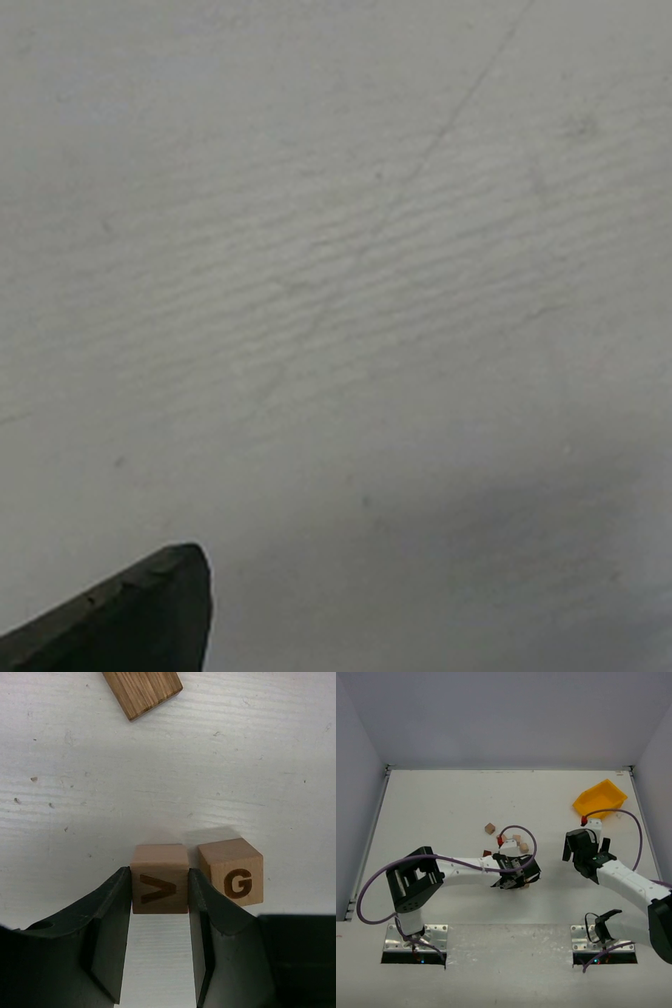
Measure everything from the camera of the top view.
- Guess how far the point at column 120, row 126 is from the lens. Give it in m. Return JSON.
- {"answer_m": 0.211}
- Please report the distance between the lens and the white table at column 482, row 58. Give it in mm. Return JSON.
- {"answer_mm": 209}
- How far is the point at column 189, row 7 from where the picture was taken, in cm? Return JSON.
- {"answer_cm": 21.2}
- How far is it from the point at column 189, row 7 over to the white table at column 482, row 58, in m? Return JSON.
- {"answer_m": 0.053}
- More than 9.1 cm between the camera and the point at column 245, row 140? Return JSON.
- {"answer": true}
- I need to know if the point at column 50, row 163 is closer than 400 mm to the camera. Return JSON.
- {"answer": true}
